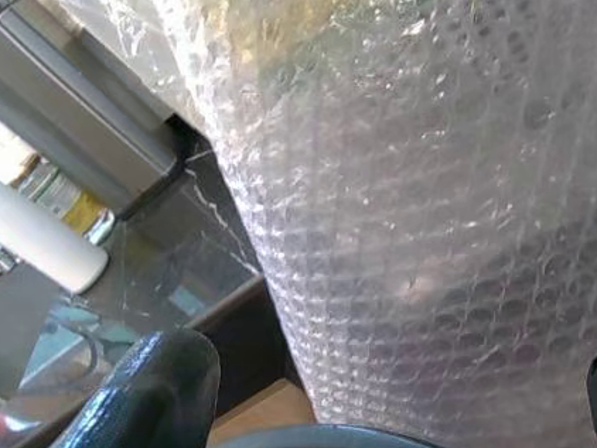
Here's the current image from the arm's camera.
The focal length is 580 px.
Relative to the point at 511,154, the point at 388,313 is further back by 2.7 cm.
Relative to the point at 541,170, the point at 515,443 is further back by 2.9 cm.
Measured from the camera, the point at 398,144 is 14.1 cm away.
The distance from the camera to the point at 518,38 is 12.6 cm.
The depth of the point at 412,246 is 15.0 cm.
